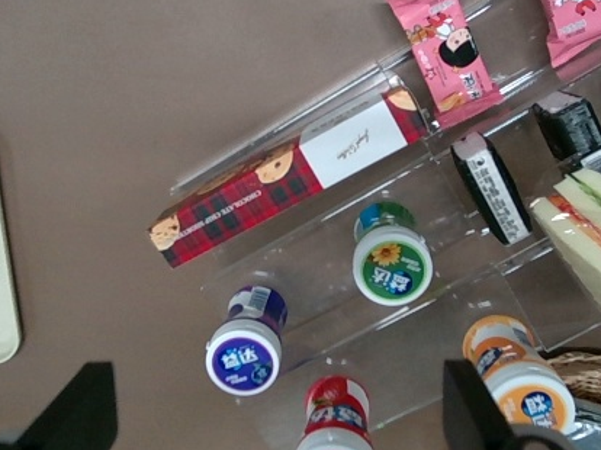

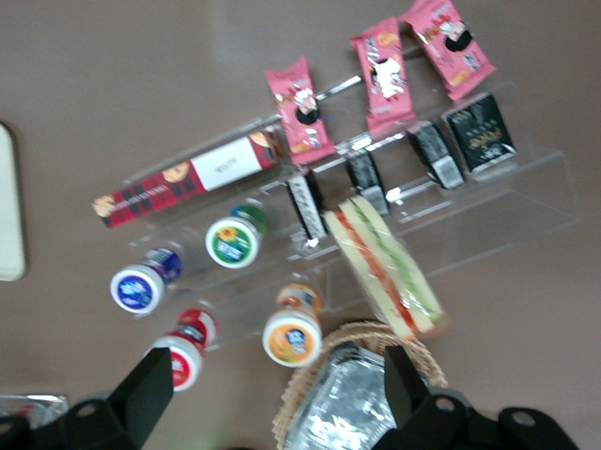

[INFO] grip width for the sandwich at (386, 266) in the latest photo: 5.4 cm
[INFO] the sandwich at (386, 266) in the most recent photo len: 15.0 cm
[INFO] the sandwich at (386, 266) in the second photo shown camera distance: 33.8 cm
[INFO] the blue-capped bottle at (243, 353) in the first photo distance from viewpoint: 40.7 cm
